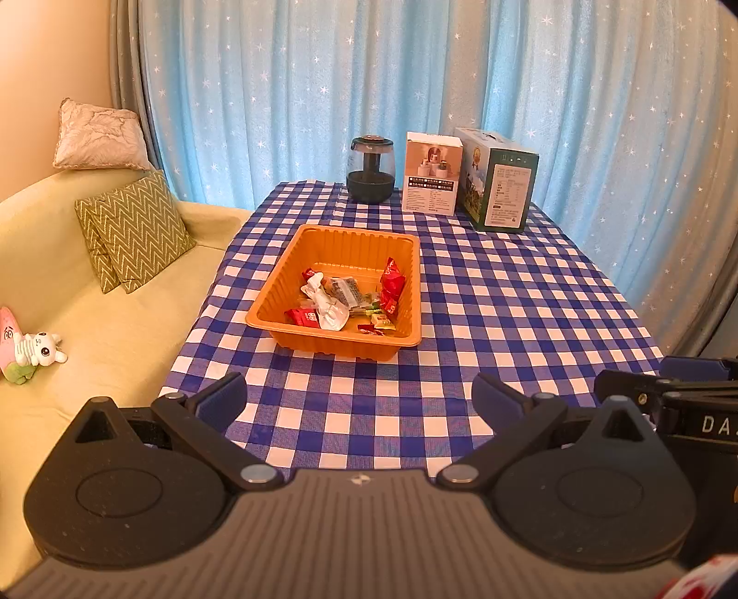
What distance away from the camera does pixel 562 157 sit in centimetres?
90.6

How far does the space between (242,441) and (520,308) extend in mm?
474

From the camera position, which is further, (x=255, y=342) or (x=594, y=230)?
(x=594, y=230)

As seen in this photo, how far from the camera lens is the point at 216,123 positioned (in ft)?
3.867

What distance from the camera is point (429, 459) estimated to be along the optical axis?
33.3 centimetres

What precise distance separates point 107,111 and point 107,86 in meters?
0.237

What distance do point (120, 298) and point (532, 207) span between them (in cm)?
141.0

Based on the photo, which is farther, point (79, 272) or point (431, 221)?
point (79, 272)

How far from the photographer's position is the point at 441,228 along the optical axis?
0.763 m

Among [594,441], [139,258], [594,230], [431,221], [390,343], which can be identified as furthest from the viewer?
[139,258]

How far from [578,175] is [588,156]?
7.4cm

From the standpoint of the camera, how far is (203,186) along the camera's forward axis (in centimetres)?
135.6

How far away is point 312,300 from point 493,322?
11.26 inches

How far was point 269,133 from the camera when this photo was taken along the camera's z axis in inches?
44.18

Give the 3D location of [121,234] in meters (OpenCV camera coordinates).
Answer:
(-0.858, -0.205, 1.014)

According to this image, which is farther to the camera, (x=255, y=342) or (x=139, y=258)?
(x=139, y=258)

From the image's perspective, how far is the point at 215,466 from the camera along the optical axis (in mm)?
60

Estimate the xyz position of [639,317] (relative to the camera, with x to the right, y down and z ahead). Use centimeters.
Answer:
(119.5, 11.1, 110.3)

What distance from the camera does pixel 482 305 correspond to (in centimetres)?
54.8

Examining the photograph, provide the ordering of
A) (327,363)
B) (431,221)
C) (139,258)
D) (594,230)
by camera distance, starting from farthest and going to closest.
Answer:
(139,258)
(594,230)
(431,221)
(327,363)

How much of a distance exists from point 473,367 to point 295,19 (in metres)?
1.131

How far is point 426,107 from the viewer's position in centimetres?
98.6

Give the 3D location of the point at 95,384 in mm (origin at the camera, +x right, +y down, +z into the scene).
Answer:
(-741, 262, 728)
